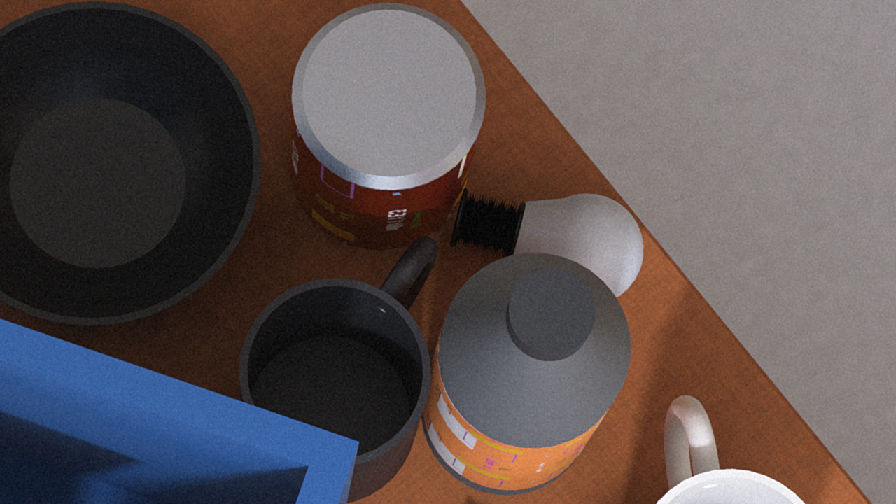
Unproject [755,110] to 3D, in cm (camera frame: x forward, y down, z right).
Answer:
(194.9, -9.2, 20.1)

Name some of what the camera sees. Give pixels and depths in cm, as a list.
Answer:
- can [384, 124]: 112.8 cm
- mug [347, 363]: 121.4 cm

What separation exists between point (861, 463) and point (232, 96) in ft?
2.639

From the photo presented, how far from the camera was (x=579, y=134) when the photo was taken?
6.359 ft

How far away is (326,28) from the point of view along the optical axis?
1137mm

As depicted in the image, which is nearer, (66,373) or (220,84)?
(66,373)

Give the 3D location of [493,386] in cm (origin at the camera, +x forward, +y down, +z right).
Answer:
(106.2, 4.8, 1.6)

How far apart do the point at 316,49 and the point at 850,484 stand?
288 mm

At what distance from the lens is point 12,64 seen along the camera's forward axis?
1213 millimetres

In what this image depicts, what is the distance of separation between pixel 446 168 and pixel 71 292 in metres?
0.175

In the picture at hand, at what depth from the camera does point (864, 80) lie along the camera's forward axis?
1.959 m

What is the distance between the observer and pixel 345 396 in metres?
1.211

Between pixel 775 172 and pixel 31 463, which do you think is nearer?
pixel 31 463

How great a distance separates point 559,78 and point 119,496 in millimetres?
805

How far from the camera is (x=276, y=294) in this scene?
1.223 m

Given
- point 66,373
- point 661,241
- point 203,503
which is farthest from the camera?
point 661,241

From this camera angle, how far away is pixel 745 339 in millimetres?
1914

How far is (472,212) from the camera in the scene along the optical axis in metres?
1.202
